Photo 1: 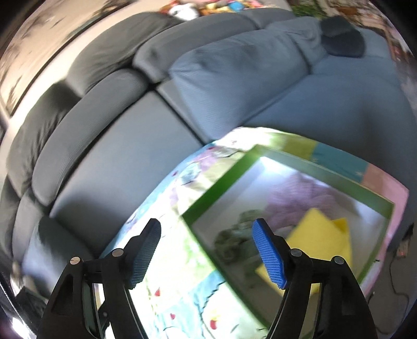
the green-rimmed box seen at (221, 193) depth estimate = 30 cm.
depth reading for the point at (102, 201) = 58 cm.
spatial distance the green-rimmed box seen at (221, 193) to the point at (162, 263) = 22 cm.
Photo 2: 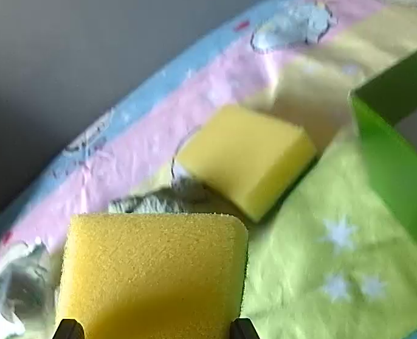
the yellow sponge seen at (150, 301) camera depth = 11 cm.
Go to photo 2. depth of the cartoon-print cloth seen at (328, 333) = 17 cm.
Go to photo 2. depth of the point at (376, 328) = 16 cm.
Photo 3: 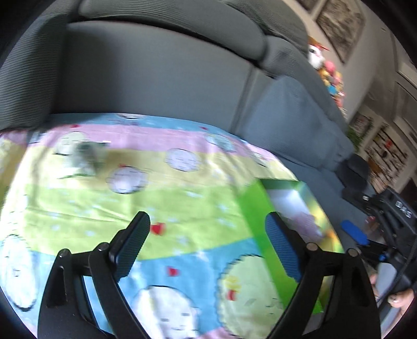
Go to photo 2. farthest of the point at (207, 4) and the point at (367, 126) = The point at (207, 4).
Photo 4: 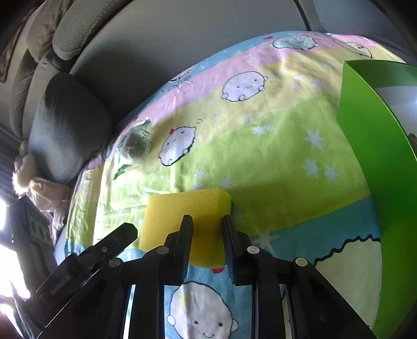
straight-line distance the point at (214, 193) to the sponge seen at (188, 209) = 3 cm.
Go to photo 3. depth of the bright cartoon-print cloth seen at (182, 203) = 28 cm.
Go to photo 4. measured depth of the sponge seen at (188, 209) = 14 cm.
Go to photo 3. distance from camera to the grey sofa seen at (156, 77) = 45 cm.
